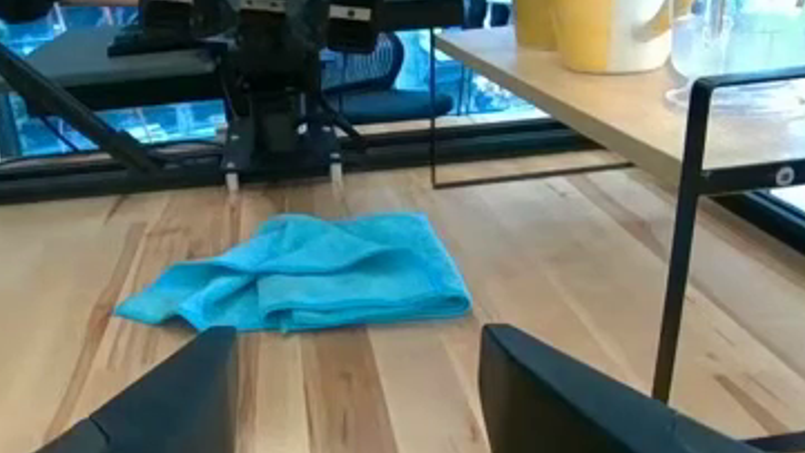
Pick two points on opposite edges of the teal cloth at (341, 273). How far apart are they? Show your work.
Real span ≈ 21.4 cm
Edge pixels: (163, 273), (458, 273)
Span in the image = 458 - 163 = 295 px
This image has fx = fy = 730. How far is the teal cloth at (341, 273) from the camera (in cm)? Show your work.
Depth = focal length × real span / span in the image = 730 × 21.4 / 295 = 53.0 cm
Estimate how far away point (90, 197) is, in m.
0.75
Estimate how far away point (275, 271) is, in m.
0.52
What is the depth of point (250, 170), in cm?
74.5
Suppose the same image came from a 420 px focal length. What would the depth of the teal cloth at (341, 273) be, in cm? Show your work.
Depth = focal length × real span / span in the image = 420 × 21.4 / 295 = 30.5 cm
